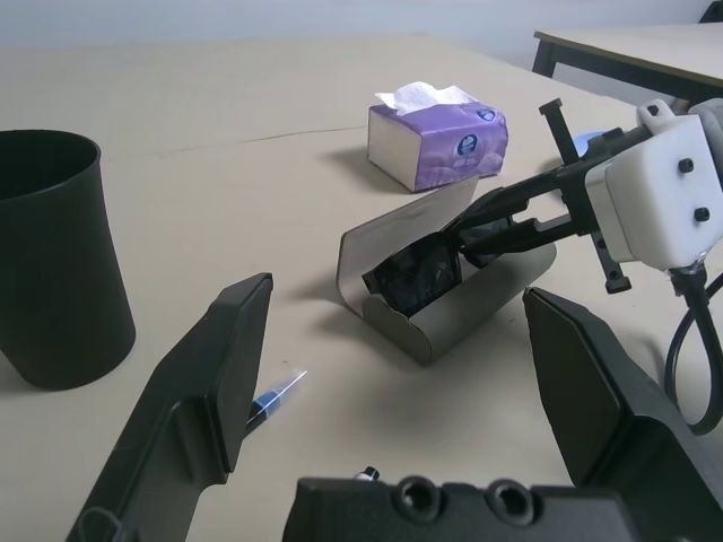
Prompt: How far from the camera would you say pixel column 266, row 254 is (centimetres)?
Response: approx. 36.0 centimetres

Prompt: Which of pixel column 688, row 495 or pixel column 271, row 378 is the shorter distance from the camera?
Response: pixel column 688, row 495

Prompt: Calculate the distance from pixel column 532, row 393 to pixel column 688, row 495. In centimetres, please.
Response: approx. 20.4 centimetres

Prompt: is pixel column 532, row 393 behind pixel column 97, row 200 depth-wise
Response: yes

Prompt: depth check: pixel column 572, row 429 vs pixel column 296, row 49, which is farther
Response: pixel column 296, row 49

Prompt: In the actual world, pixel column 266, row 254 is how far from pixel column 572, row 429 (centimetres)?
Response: approx. 29.4 centimetres

